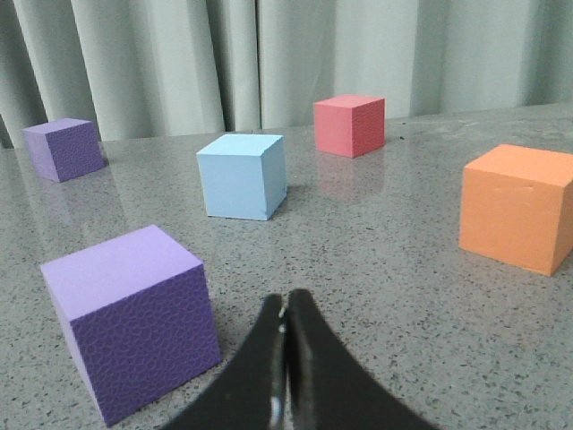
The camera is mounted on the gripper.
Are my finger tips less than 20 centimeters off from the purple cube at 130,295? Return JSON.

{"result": true}

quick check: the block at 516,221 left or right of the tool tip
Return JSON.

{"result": "right"}

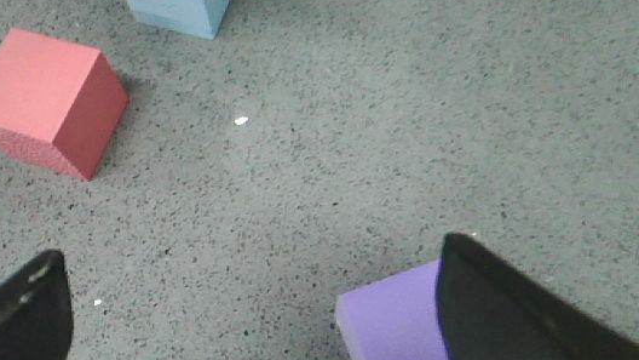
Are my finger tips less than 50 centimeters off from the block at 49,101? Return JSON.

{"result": true}

